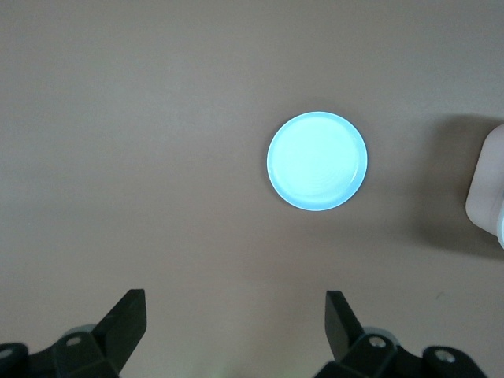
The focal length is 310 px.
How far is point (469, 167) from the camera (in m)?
0.57
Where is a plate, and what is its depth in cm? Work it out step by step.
Location: (317, 153)
Endpoints: (267, 161), (367, 161)
Apparent size = 367 - 267 = 100 px
Actual size ≈ 18.6 cm
Depth = focal length * actual size / apparent size = 310 * 18.6 / 100 = 57.7 cm
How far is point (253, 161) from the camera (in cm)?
60.2
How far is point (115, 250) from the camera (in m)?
0.66
